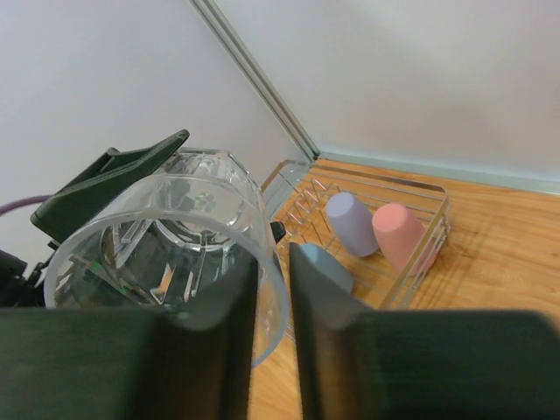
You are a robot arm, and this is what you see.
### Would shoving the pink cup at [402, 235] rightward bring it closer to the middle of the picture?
no

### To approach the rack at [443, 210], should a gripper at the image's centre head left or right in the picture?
right

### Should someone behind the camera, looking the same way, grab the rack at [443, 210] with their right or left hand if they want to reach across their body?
left

